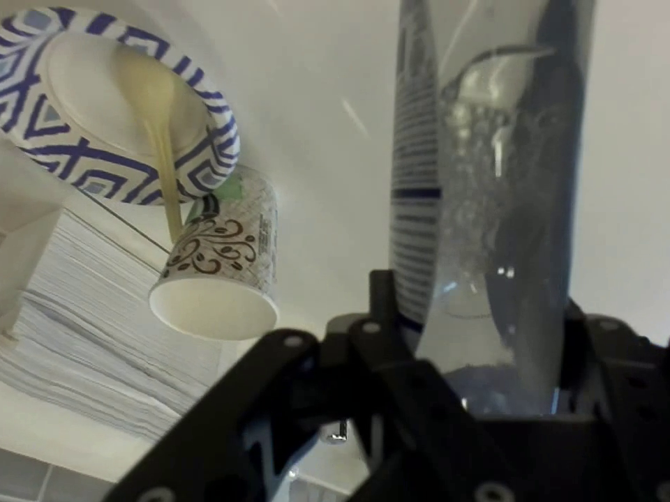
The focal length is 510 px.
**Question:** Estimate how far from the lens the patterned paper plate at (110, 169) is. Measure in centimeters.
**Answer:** 38.0 cm.

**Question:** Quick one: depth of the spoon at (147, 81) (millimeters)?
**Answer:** 326 mm.

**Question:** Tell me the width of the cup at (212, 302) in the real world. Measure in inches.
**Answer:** 2.8 in.

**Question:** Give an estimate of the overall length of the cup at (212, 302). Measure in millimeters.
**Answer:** 108 mm.

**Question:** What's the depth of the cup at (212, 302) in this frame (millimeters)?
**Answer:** 347 mm.

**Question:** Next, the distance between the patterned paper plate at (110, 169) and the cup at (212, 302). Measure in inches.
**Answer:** 5.2 in.

